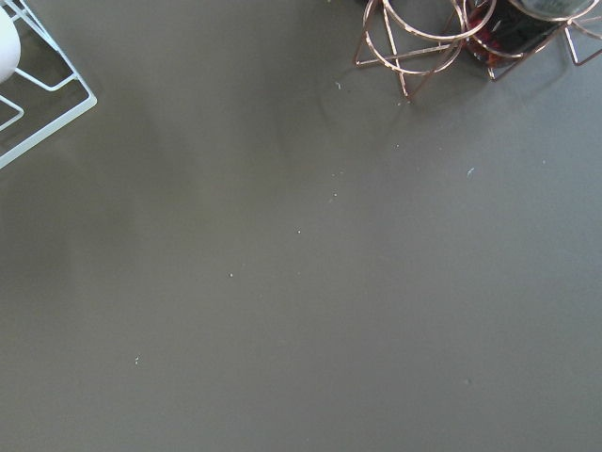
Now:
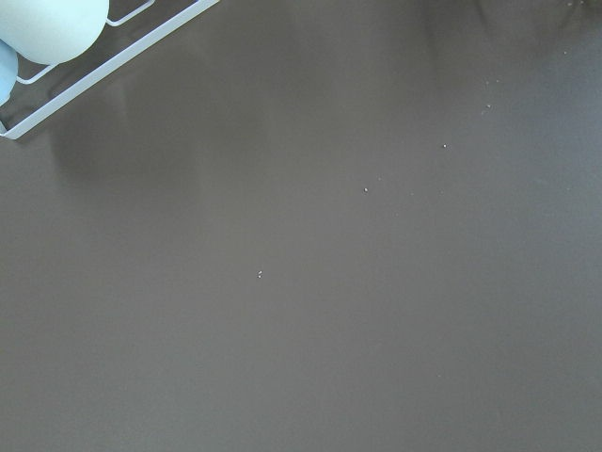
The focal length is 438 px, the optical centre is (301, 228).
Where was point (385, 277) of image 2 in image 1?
[252, 354]
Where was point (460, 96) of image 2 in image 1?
[310, 187]
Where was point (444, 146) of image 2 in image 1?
[299, 232]
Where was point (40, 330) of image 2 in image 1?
out of view
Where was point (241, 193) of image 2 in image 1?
[115, 286]
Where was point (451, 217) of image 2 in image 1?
[308, 296]
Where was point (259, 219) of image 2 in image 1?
[133, 310]
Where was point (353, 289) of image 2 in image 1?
[224, 368]
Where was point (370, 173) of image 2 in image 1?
[234, 260]
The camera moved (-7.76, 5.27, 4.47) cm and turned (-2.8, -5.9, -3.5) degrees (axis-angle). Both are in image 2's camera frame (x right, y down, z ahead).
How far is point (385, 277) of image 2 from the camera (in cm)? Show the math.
Match in image 1: (252, 354)
Lens distortion: small
Corrected for the turn = (252, 354) rotated by (2.8, 5.9, 3.5) degrees = (291, 329)
Parallax in x = 291 − 385 = -94 px
Pixels from centre = 291 − 301 = -10 px
Depth = (focal length × move right − pixels from centre × move ahead) / parallax = (438 × (-7.76) − (-10) × 4.47) / (-94) = (-3398.88 − (-44.7)) / (-94) = -3354.18 / (-94) = 35.7 cm
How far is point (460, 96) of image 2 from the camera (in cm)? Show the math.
Match in image 1: (310, 187)
Lens distortion: small
Corrected for the turn = (310, 187) rotated by (2.8, 5.9, 3.5) degrees = (359, 167)
Parallax in x = 359 − 460 = -101 px
Pixels from centre = 359 − 301 = 58 px
Depth = (focal length × move right − pixels from centre × move ahead) / parallax = (438 × (-7.76) − 58 × 4.47) / (-101) = (-3398.88 − 259.26) / (-101) = -3658.14 / (-101) = 36.2 cm
